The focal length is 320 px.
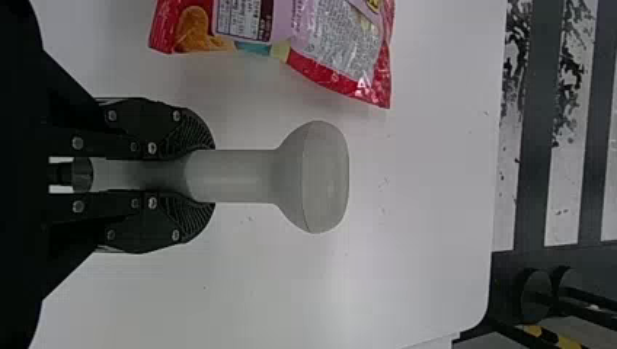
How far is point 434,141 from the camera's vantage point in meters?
0.41

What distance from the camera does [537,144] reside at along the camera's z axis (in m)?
1.86

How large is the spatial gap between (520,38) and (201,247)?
207.8 centimetres

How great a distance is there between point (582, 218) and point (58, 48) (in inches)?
111.15

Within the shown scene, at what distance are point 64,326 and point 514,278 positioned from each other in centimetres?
213.4

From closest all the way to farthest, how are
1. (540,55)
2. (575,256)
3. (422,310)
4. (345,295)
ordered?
1. (345,295)
2. (422,310)
3. (540,55)
4. (575,256)

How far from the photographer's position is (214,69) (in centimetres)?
28.4

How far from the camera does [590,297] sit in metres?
1.94

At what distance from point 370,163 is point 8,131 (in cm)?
31.2

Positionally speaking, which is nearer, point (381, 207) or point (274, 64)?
point (274, 64)

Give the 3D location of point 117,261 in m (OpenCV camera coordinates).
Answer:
(-0.160, 0.072, 0.256)

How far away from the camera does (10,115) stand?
108 mm

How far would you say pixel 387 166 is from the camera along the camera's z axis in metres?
0.38

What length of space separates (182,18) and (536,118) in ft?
7.04

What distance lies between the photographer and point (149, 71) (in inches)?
10.21

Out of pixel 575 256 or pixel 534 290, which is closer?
pixel 534 290

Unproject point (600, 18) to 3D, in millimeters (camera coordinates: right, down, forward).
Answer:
(1937, -1049, 2127)

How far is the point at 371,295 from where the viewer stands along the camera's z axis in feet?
1.24

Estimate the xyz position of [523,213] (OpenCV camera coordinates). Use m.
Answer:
(1.219, 0.233, 1.823)

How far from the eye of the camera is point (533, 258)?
6.216 feet

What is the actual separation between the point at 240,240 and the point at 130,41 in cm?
19.4

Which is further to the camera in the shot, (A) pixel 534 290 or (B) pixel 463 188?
(A) pixel 534 290

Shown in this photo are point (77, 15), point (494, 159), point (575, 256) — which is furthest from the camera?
point (575, 256)
